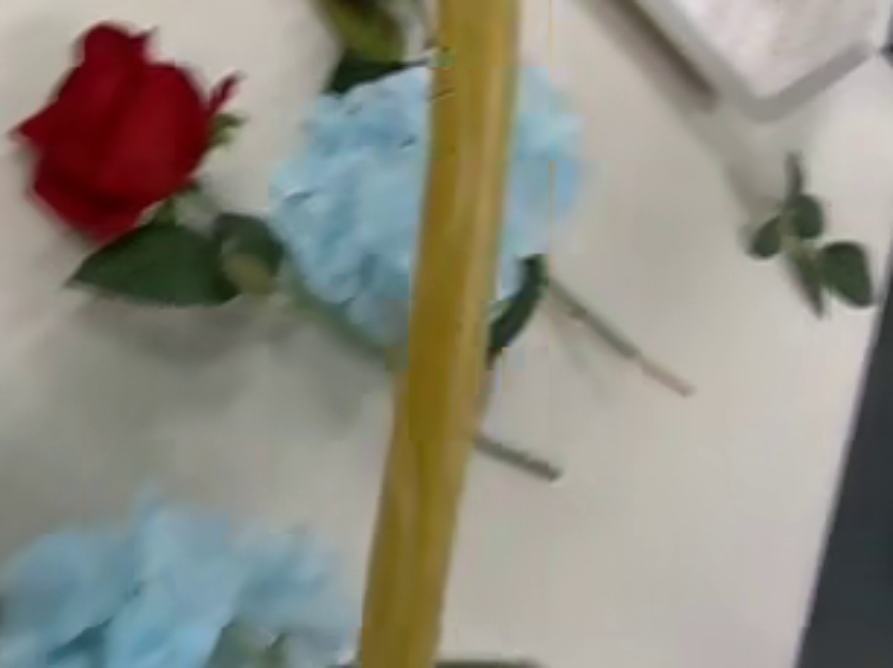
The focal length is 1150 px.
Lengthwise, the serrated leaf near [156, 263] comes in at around 5.4 cm.
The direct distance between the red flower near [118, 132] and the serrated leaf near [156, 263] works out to 5.3 cm.
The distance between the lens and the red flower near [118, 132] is 42.8 cm.
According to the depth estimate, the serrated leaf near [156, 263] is 44.4 cm from the camera.
